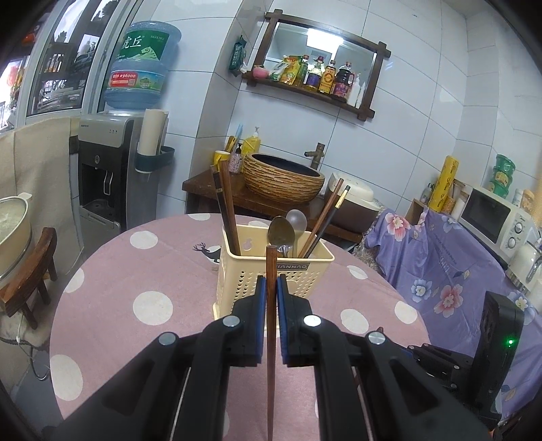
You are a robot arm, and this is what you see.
Input: how far past the spot at [110, 278] is the spot at [332, 283], depth-wise
Answer in centimetres.
Output: 19.1
Input: Tell me the distance from the viewpoint to the spot at [248, 385]. Answer in centimetres.
Output: 21.9
Input: How far back from the lens is the spot at [146, 86]? Answer in centimetres.
Output: 53.8
